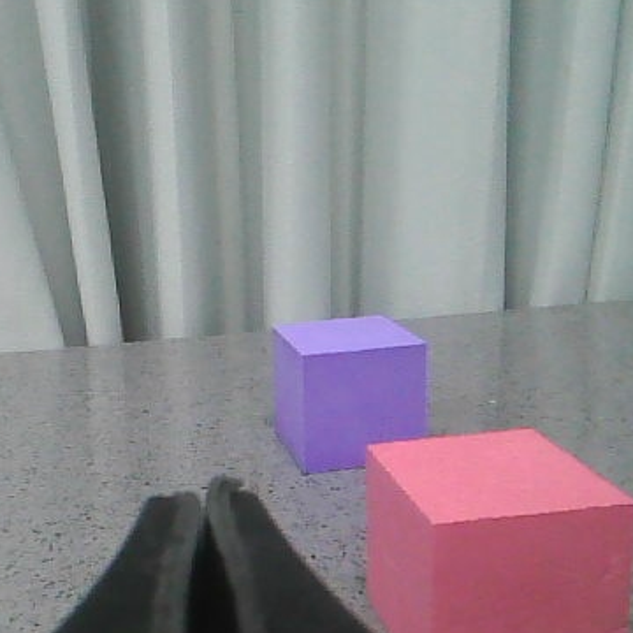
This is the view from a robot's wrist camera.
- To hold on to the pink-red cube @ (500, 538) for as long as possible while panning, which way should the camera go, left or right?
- right
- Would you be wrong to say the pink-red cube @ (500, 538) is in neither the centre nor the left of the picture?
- no
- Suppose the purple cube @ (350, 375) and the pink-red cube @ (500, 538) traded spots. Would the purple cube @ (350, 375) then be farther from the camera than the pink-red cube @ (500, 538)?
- no
